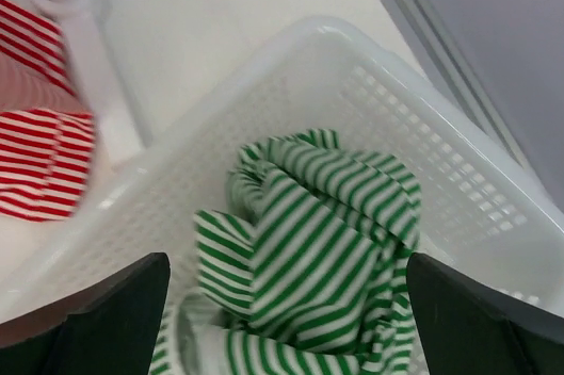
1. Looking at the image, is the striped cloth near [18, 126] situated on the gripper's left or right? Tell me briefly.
The striped cloth near [18, 126]? left.
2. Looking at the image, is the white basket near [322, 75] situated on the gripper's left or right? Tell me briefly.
The white basket? right.
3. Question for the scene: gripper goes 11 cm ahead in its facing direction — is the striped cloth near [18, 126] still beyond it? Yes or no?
yes
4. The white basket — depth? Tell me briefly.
Depth: 31.1 cm.
